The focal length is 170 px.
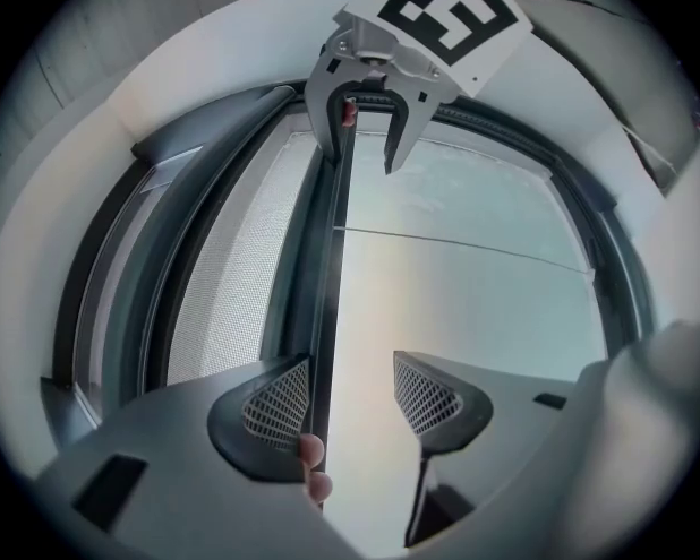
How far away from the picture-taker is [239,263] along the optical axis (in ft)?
0.67

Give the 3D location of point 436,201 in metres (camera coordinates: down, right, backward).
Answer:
(-0.128, 0.142, -0.247)

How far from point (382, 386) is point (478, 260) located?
0.685 feet

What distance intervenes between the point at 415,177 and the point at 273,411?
0.36 m

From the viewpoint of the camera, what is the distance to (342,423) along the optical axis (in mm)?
143

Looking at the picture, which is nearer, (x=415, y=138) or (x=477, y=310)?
(x=415, y=138)

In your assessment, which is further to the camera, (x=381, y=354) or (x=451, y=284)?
(x=451, y=284)

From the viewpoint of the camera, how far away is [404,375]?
99 mm

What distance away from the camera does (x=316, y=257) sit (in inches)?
5.15

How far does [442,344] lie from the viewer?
17.1 cm

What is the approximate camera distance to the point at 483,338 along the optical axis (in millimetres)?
171

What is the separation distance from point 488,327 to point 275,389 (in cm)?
23.4

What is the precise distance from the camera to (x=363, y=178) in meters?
0.26

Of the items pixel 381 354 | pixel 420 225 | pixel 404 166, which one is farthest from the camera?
pixel 404 166

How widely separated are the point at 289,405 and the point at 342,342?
9.6cm

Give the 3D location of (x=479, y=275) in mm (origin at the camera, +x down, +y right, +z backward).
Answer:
(-5, 177, -201)

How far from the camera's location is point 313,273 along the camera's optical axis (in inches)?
5.00
